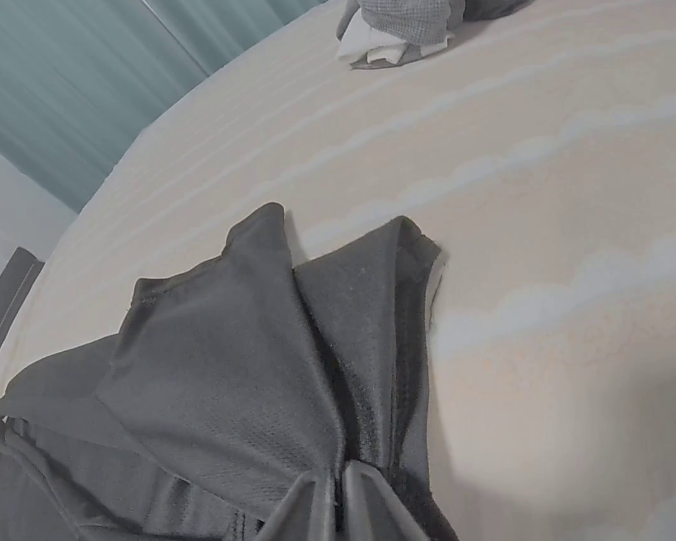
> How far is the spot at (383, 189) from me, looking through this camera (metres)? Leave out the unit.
0.173
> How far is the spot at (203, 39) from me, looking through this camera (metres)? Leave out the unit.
1.275
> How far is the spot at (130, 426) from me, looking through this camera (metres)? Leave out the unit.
0.138
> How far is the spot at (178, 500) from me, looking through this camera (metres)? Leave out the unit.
0.109
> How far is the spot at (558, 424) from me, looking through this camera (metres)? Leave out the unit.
0.076
